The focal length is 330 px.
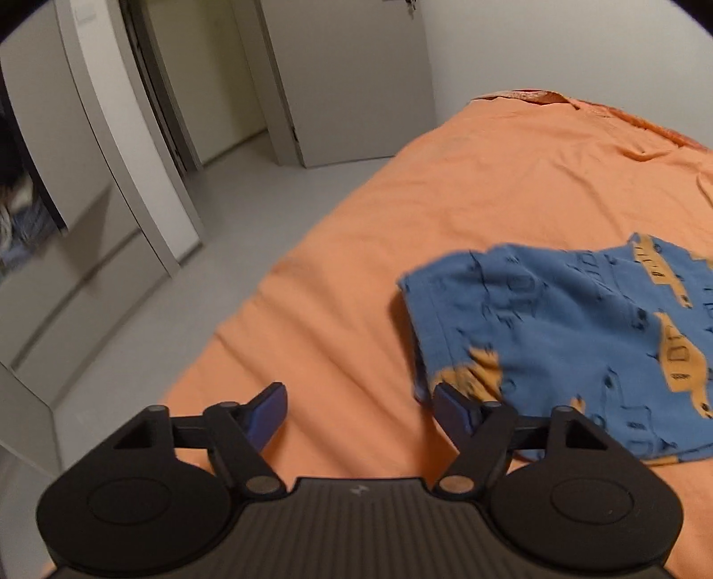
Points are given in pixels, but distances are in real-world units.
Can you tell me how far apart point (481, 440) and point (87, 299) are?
5.046ft

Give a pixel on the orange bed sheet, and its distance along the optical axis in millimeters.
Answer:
(468, 187), 336 millimeters

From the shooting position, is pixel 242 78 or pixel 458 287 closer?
pixel 458 287

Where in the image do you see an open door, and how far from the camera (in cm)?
(348,89), 174.0 cm

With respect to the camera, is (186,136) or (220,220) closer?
(220,220)

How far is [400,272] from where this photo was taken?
261mm

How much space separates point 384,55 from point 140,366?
201.1cm

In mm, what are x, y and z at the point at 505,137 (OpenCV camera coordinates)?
(224, -254, 427)

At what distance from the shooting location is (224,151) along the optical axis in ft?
9.221

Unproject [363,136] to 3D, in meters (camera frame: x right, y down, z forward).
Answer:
(0.023, -1.067, 1.943)

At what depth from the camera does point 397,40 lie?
143.3 cm

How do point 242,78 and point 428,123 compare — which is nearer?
point 428,123

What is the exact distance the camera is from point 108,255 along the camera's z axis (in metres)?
1.116

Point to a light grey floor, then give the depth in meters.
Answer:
[250, 214], 1.732 meters

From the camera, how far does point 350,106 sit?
181.8 cm

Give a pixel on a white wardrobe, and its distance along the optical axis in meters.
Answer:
(103, 187), 0.952 meters

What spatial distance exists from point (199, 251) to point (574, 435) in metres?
1.777

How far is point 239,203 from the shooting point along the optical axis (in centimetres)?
186.8

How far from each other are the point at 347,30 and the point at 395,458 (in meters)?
2.107

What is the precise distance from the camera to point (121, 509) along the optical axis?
4.1cm

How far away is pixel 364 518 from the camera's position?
0.163ft
